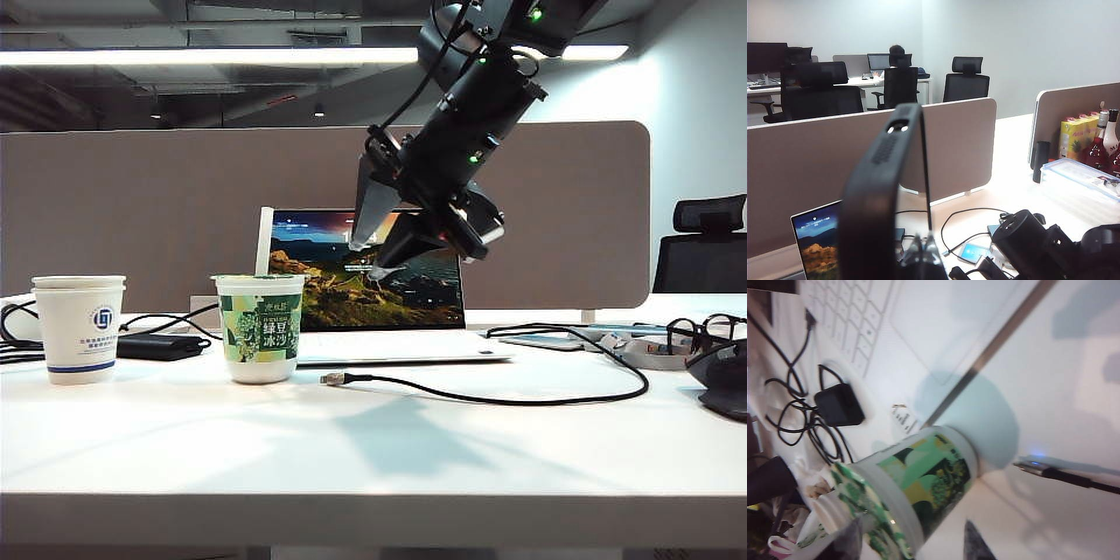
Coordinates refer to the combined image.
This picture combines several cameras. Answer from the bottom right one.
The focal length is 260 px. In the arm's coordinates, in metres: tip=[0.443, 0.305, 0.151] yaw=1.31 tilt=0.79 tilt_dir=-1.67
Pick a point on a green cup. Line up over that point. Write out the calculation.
Green cup: at (915, 484)
Going straight down, the gripper lands at: (1053, 405)
Gap right in the image ~ -0.045 m
Gap up in the image ~ -0.053 m
Image right, in the arm's axes = (cos(yaw), sin(yaw)) = (cos(1.31), sin(1.31)) = (0.258, 0.966)
Image up, in the arm's axes = (-sin(yaw), cos(yaw)) = (-0.966, 0.258)
Move = gap right * image right + gap up * image up = -0.045 * (0.258, 0.966) + (-0.053) * (-0.966, 0.258) = (0.040, -0.057) m
Target = tip + move = (0.443, 0.305) + (0.040, -0.057) = (0.483, 0.248) m
Distance to move = sqrt(0.040**2 + (-0.057)**2) = 0.070 m
Lined up already (within 0.02 m)? 0.070 >= 0.02, so no
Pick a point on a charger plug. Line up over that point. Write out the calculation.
Charger plug: at (1031, 468)
Going straight down, the gripper lands at: (1053, 405)
Gap right in the image ~ 0.001 m
Gap up in the image ~ -0.048 m
Image right, in the arm's axes = (cos(yaw), sin(yaw)) = (cos(1.31), sin(1.31)) = (0.258, 0.966)
Image up, in the arm's axes = (-sin(yaw), cos(yaw)) = (-0.966, 0.258)
Move = gap right * image right + gap up * image up = 0.001 * (0.258, 0.966) + (-0.048) * (-0.966, 0.258) = (0.047, -0.011) m
Target = tip + move = (0.443, 0.305) + (0.047, -0.011) = (0.490, 0.294) m
Distance to move = sqrt(0.047**2 + (-0.011)**2) = 0.048 m
Lined up already (within 0.02 m)? 0.048 >= 0.02, so no
